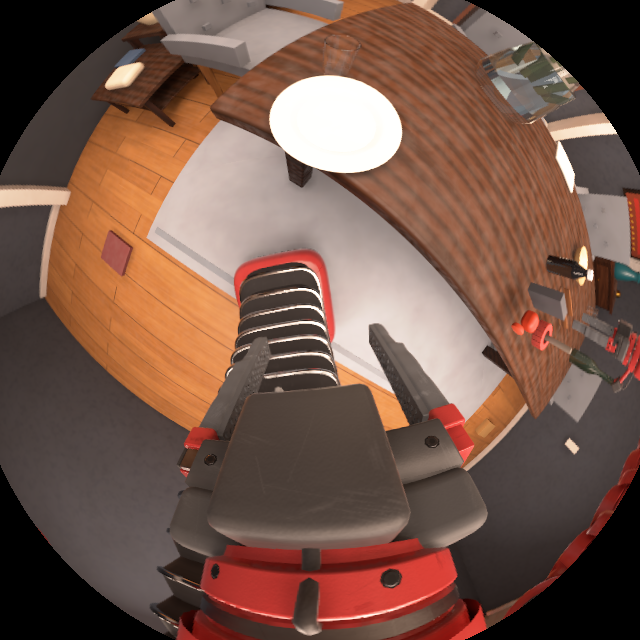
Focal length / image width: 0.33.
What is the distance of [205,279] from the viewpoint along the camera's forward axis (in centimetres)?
110.4

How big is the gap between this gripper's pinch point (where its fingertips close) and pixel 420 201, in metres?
0.382

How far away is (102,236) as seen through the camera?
87.9 cm

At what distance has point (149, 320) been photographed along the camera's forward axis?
114.0 cm

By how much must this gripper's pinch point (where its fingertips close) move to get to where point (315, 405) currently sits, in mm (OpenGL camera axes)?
(0, -2, 125)

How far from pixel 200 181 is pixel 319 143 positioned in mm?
1005

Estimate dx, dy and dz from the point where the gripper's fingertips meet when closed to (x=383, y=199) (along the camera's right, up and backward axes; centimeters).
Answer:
(12.4, 24.9, -18.3)

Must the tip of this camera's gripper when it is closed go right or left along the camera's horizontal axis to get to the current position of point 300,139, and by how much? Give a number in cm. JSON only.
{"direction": "left", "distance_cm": 3.4}

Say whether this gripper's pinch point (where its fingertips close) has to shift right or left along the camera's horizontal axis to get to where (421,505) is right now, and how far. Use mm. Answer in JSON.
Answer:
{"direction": "right", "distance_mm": 24}

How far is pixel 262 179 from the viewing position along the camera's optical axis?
0.933 metres

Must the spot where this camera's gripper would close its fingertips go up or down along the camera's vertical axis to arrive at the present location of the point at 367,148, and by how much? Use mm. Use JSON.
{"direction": "up", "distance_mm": 342}

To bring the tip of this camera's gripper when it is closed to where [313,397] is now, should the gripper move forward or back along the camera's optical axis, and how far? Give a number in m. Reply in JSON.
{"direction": "back", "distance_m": 0.122}

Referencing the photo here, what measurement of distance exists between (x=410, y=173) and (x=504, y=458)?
3949 millimetres

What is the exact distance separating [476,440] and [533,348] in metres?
2.564

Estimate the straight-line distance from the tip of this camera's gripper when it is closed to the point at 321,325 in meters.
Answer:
0.529

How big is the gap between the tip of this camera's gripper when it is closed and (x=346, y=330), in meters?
1.111

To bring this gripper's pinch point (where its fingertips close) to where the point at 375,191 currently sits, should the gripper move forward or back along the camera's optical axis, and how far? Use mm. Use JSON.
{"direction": "forward", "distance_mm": 177}

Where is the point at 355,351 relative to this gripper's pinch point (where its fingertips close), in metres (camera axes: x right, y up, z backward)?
(0.227, -0.184, -1.153)

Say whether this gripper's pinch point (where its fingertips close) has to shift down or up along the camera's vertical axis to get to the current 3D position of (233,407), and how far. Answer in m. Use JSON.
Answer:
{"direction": "down", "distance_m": 0.025}

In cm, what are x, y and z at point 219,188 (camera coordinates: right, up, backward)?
(-55.4, 72.5, -91.9)
